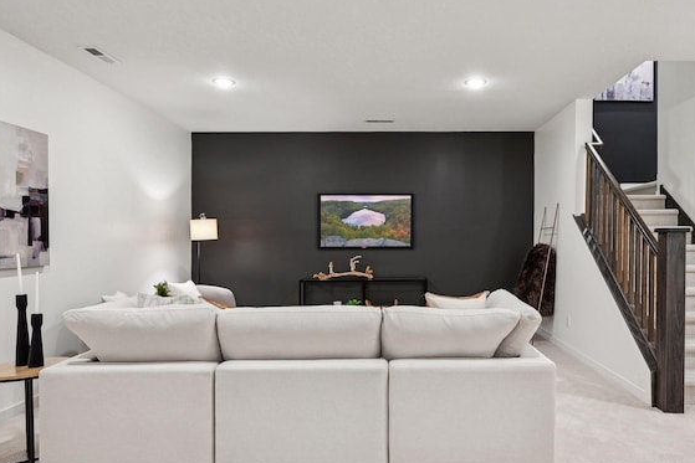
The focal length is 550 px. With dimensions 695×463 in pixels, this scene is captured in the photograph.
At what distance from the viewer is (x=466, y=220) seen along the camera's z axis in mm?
7200

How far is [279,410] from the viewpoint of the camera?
2.61 metres

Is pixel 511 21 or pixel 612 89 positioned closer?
pixel 511 21

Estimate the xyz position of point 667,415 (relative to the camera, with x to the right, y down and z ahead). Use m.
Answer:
(2.12, 1.22, 3.57)

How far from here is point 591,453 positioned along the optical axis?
297cm

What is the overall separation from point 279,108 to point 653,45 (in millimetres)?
3559

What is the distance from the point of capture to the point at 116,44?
3918mm

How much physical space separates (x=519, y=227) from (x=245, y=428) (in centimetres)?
542

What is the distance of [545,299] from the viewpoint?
611 cm

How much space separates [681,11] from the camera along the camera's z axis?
325 cm

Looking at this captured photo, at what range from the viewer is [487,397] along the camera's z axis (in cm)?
261

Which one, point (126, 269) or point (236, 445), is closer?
point (236, 445)

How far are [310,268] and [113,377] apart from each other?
15.3ft

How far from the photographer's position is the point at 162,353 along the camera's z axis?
2692 millimetres

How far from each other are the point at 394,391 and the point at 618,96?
591 centimetres

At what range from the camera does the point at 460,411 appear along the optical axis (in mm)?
2609

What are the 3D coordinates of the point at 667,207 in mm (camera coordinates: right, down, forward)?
(3338, -247, 5650)

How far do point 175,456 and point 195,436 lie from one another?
13 cm

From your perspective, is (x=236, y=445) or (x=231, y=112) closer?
(x=236, y=445)

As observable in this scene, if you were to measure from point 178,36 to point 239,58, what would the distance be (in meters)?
0.58

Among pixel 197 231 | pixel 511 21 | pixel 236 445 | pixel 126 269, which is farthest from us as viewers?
pixel 197 231

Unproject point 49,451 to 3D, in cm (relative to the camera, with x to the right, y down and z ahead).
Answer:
(-139, 103, 261)

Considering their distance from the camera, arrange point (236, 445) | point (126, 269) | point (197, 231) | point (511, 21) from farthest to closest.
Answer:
point (197, 231), point (126, 269), point (511, 21), point (236, 445)
